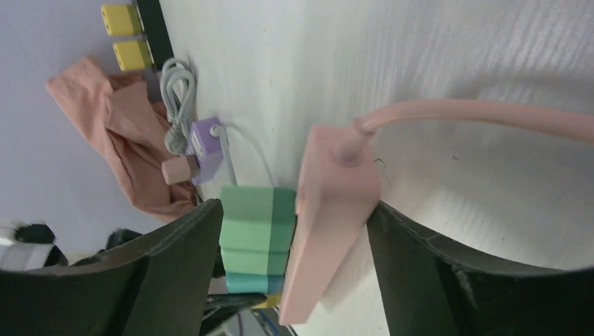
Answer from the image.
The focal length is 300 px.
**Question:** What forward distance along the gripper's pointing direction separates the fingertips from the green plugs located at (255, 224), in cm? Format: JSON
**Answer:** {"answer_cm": 0.6}

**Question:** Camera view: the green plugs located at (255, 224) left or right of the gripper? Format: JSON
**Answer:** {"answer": "left"}

